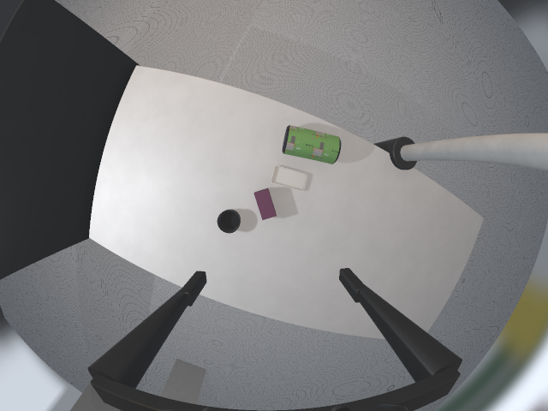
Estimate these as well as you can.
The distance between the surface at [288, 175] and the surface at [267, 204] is 89 mm.
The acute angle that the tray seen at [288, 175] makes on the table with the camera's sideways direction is 15°.
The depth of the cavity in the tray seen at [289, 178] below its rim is 8 mm.
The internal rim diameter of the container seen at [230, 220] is 51 mm.
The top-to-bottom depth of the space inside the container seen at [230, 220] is 26 mm.
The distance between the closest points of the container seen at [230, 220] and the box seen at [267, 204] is 50 mm.
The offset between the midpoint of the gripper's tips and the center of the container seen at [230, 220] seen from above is 99 mm.
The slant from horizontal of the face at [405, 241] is 0°.
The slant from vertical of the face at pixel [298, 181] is 90°.
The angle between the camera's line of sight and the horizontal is 81°.
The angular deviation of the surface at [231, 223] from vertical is 89°.
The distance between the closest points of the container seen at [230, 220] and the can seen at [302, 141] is 172 mm.
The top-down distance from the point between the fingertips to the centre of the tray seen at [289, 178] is 81 mm.
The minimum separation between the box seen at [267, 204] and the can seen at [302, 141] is 85 mm.
